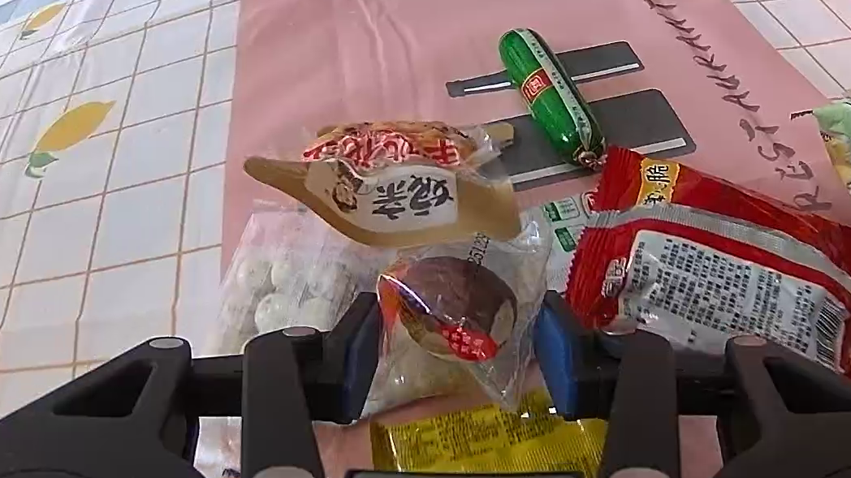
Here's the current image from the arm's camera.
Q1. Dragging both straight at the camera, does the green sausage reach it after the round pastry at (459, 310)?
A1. yes

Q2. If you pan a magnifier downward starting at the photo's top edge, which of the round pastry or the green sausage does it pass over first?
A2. the green sausage

